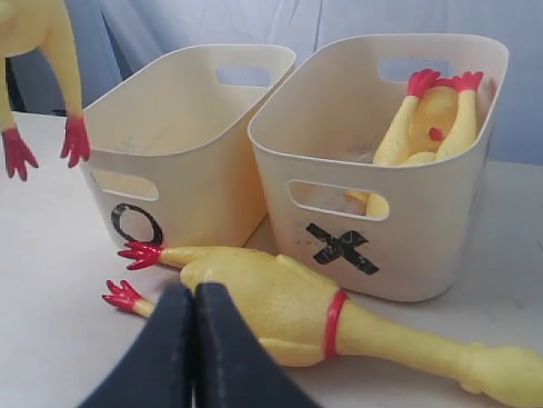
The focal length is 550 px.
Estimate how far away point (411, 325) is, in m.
0.430
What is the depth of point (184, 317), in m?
0.098
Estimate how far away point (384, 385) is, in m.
0.392
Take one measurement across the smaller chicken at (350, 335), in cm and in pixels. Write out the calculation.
True size ≈ 34.0 cm
Edge pixels: (126, 250), (536, 407)
Size in pixels = sqrt((536 - 126)^2 + (407 - 250)^2) = 439 px
